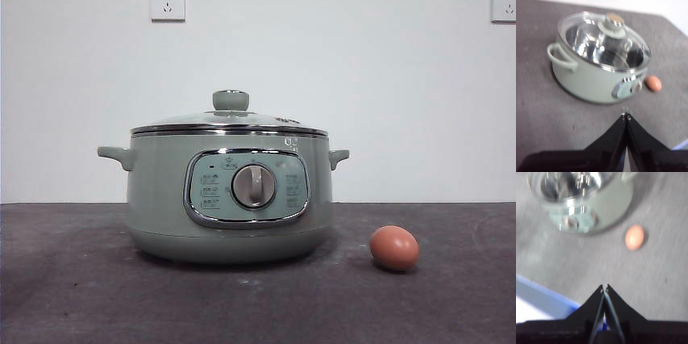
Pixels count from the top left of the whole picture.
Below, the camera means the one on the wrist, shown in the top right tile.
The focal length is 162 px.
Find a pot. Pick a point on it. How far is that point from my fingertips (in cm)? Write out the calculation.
Where the fingertips would meet: at (626, 119), depth: about 13.3 cm
Pot: at (586, 77), depth: about 34.9 cm
Forward = object depth - fingertip depth = 34.9 - 13.3 = 21.6 cm
Right of the fingertips: about -8.6 cm
Down from the fingertips: about -4.6 cm
Distance = sqrt(forward^2 + right^2 + down^2) = sqrt(21.6^2 + (-8.6)^2 + (-4.6)^2) = 23.7 cm
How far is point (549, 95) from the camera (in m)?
0.397
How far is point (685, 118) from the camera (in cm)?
52.4
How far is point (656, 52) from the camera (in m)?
0.756
